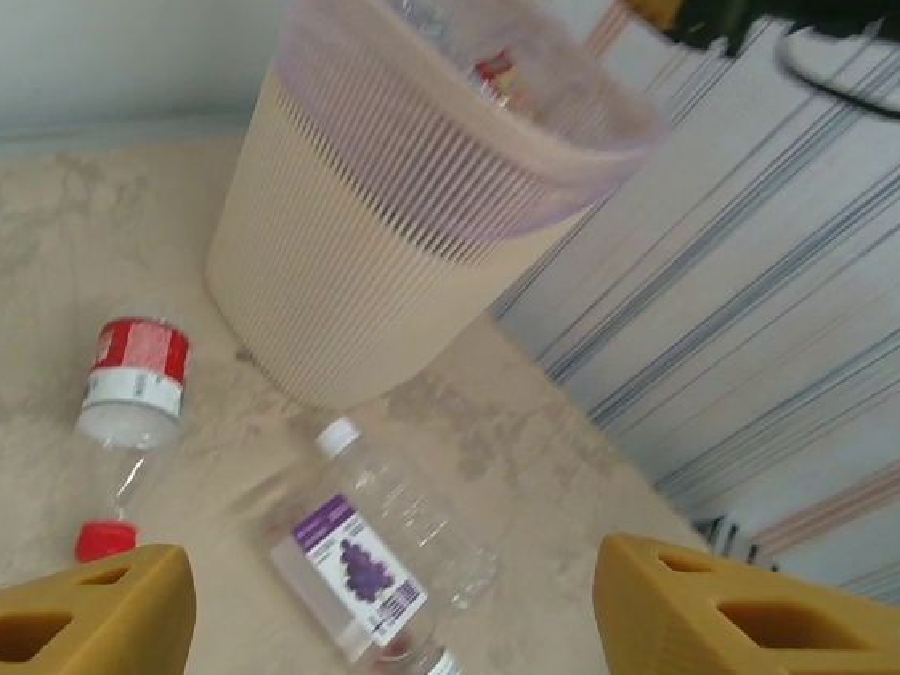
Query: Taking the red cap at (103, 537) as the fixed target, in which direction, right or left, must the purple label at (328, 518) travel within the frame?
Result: left
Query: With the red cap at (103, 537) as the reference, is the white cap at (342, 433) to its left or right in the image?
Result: right
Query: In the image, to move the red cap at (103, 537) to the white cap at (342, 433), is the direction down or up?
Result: up
